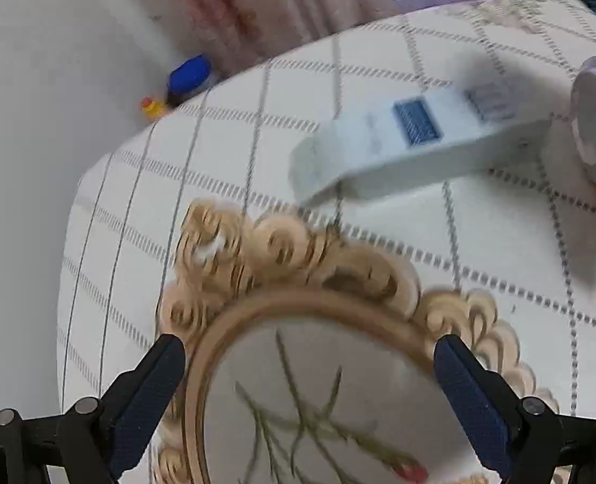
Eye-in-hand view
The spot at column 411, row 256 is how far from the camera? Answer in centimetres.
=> 14.5 cm.
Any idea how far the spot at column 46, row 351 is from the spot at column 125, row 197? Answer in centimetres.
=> 33.8 cm.
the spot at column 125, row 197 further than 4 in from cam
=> Yes.
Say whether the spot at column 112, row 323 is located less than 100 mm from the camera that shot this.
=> No.
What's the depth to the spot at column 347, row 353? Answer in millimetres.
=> 139 mm.
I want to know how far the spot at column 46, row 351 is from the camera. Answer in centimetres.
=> 37.0 cm.
